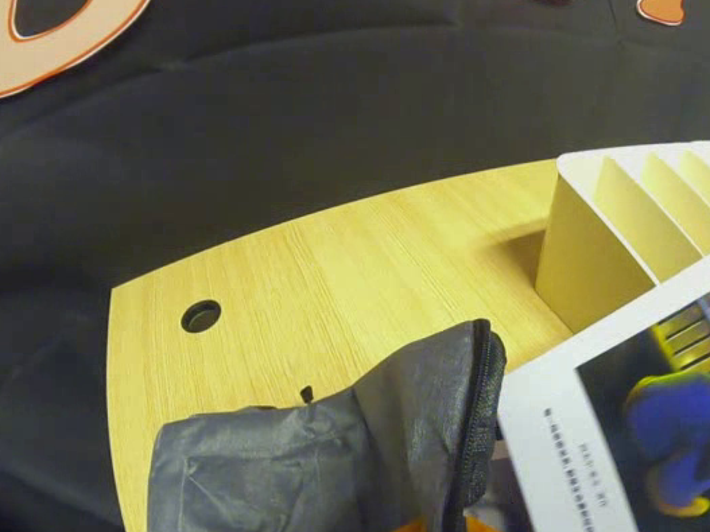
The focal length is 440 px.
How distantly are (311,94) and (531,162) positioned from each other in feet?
1.46

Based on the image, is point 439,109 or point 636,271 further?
point 439,109

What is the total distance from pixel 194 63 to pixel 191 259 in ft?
1.08

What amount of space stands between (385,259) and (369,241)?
0.05 m

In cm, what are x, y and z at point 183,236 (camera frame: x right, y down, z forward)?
(-24.9, -5.8, 59.5)

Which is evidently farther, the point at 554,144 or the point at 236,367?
the point at 554,144

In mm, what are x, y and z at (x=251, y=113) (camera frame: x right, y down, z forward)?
(-134, -218, 499)

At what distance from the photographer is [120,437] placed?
16.05 inches

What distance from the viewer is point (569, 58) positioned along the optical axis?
0.56 meters

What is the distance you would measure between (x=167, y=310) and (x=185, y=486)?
295 mm

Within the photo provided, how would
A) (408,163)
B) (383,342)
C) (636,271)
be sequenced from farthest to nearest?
1. (408,163)
2. (383,342)
3. (636,271)

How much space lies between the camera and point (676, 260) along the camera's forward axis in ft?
1.11

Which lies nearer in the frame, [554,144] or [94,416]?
[94,416]

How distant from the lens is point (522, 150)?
0.71m

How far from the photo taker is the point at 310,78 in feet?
1.61

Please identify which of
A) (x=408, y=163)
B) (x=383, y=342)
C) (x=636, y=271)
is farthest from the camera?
(x=408, y=163)

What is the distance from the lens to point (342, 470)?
0.32m

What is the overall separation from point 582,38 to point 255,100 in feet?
1.63

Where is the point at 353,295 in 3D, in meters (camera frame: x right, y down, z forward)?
(-0.002, 0.041, 0.527)

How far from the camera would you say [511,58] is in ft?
1.81

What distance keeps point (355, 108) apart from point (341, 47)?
4.10 inches

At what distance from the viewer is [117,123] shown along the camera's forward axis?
43.2 cm

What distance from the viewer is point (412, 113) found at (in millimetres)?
585
